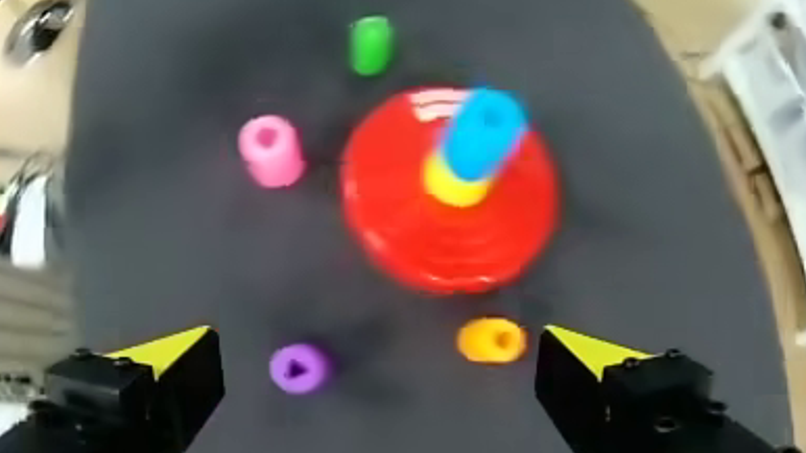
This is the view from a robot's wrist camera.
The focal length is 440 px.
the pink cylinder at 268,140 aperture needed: 0.041 metres.
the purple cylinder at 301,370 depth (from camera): 0.260 metres.
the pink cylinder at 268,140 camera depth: 0.316 metres.
